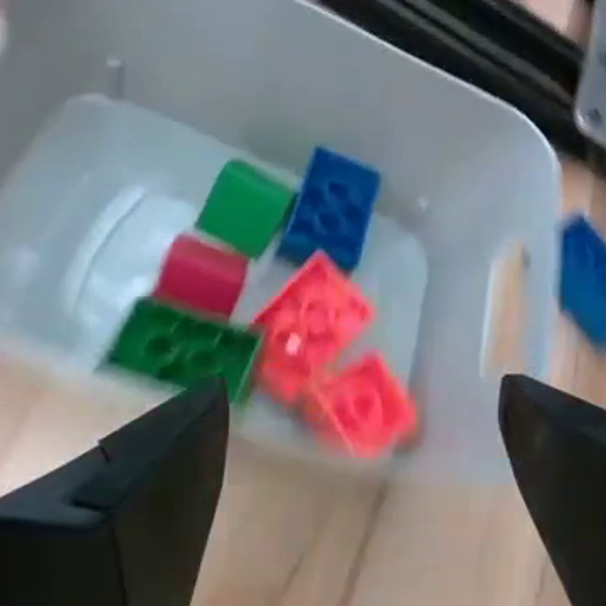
Which way does the blue block at (339, 187) slide in the picture if it's pulled away from the red block at (204, 270), right or left?
A) right
B) left
Answer: A
Moving the bin at (17, 226) the greatest distance sideways to touch a side border, which border, right or left, would it touch?
A) right
B) left
Answer: A
Numbering the items starting from the image's right edge, which gets number 1, the red block at (204, 270) or the blue block at (339, 187)?
A) the red block
B) the blue block
Answer: B
